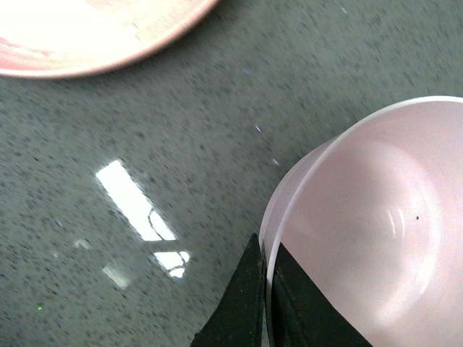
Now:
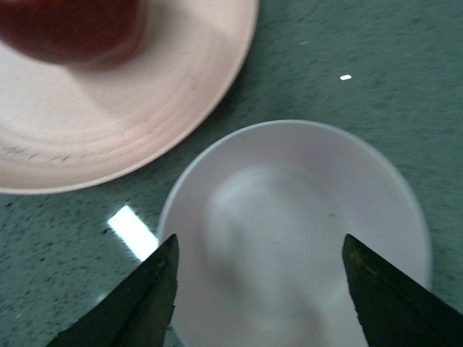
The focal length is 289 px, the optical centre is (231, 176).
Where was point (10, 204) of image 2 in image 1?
out of view
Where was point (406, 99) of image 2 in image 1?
[402, 42]
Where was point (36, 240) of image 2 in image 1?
[10, 135]
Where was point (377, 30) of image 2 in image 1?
out of view
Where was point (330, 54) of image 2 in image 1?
out of view
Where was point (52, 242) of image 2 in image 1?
[26, 139]
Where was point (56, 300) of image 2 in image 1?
[26, 195]
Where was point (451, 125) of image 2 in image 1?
[442, 74]
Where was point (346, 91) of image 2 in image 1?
[343, 25]
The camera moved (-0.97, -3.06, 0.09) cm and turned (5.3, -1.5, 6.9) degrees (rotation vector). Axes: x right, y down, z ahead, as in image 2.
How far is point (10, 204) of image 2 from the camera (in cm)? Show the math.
In image 1: out of view, so can't triangulate
Depth by eye ≈ 17.1 cm
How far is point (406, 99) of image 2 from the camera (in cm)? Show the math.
In image 1: (402, 42)
Lens distortion: small
Corrected for the turn = (402, 42) rotated by (-5.3, 1.5, -6.9) degrees = (390, 52)
Disparity in y = 52 − 99 = -47 px
Pixels from centre = 52 − 176 = -124 px
Depth = (focal length × move down − pixels from centre × move ahead) ÷ disparity = (289 × (-3.06) − (-124) × 0.09) ÷ (-47) = (-884.34 − (-11.16)) ÷ (-47) = -873.18 ÷ (-47) = 18.6 cm
